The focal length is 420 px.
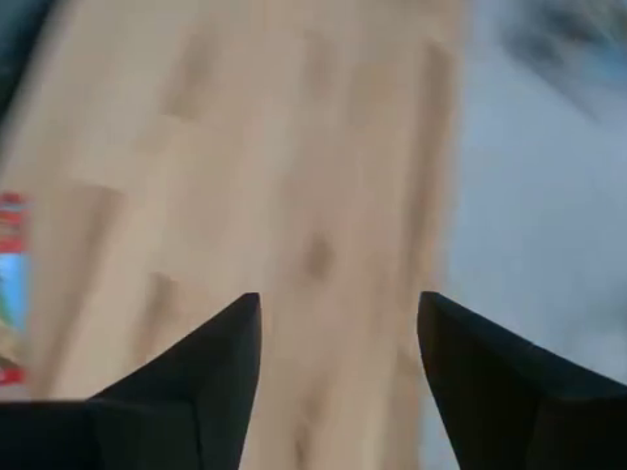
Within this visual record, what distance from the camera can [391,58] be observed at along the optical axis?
377 mm

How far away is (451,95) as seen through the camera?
1.235 ft

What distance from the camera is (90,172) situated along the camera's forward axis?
31.2 centimetres

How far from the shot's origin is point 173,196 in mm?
316

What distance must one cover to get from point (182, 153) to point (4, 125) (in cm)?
13.5

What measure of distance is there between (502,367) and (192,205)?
28.1cm

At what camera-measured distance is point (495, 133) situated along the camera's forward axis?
373 millimetres

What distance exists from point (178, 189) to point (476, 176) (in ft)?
0.797

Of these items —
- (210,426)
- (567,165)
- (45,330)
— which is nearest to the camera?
(210,426)

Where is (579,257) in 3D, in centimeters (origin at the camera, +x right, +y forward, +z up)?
(21.9, 35.4, -1.9)

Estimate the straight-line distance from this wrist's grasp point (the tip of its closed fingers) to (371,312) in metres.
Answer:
0.213

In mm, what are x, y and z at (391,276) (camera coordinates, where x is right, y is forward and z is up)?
(59, 325, -31)

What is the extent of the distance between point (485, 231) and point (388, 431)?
0.566 feet

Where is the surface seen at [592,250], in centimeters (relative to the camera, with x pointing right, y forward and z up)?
(23.2, 35.8, -1.3)

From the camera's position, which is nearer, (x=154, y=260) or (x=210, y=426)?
(x=210, y=426)

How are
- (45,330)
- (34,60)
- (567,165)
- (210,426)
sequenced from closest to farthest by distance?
(210,426)
(45,330)
(34,60)
(567,165)

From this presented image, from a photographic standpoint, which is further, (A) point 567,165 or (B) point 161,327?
(A) point 567,165

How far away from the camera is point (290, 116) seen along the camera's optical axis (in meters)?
0.348

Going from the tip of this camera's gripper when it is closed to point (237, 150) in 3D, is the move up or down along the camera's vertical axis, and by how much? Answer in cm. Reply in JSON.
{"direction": "up", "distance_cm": 8.6}

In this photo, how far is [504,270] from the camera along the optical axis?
1.118 ft

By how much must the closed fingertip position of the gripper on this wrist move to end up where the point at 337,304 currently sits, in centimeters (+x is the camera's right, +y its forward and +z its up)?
(1.1, 20.4, -3.2)

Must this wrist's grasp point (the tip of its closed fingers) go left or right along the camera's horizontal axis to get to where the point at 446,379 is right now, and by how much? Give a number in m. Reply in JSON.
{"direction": "right", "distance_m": 0.021}

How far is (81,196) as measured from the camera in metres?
0.306

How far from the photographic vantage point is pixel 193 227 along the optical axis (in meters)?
0.312

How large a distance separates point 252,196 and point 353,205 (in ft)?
0.260

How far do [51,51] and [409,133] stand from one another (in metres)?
0.302

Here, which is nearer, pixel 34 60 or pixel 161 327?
pixel 161 327
